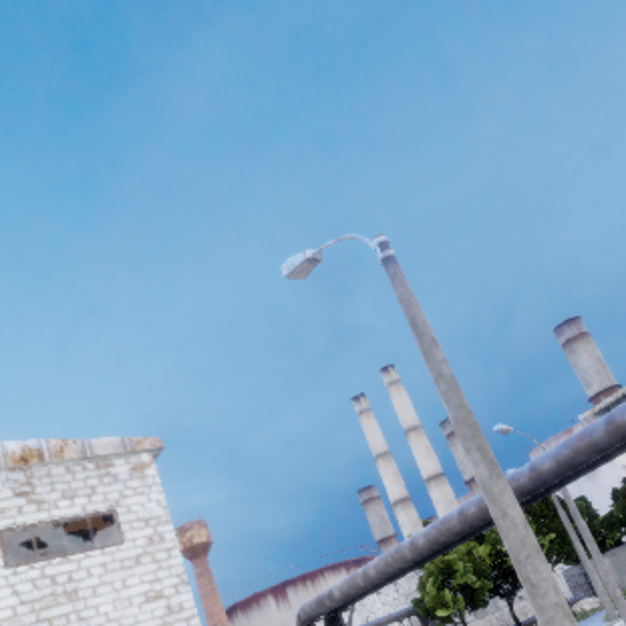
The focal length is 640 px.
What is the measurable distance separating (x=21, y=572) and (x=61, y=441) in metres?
3.64

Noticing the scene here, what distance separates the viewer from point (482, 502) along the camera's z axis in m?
12.3

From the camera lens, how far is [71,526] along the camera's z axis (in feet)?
71.1

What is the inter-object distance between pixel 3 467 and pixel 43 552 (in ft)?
27.1

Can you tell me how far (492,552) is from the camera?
136 ft

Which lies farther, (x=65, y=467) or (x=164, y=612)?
(x=65, y=467)

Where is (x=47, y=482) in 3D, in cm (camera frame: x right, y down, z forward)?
(-706, 469, 1770)

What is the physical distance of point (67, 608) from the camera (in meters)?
15.9

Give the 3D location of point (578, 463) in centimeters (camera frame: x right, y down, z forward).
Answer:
(470, 268, 1064)

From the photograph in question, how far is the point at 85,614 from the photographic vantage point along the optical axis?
1595cm

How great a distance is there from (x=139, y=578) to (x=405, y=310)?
39.1ft

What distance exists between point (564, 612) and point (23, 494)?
48.0ft

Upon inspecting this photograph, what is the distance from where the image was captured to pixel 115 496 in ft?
59.8

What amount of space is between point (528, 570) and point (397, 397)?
223 ft

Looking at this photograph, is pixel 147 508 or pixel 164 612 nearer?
pixel 164 612

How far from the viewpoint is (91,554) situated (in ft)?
55.6

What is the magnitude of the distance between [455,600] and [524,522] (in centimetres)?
3551

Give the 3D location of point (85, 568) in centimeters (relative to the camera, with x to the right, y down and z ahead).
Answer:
(-586, 676, 1667)

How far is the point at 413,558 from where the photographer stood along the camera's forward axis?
46.3 ft

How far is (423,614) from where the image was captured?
40439 mm

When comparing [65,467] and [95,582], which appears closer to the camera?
[95,582]
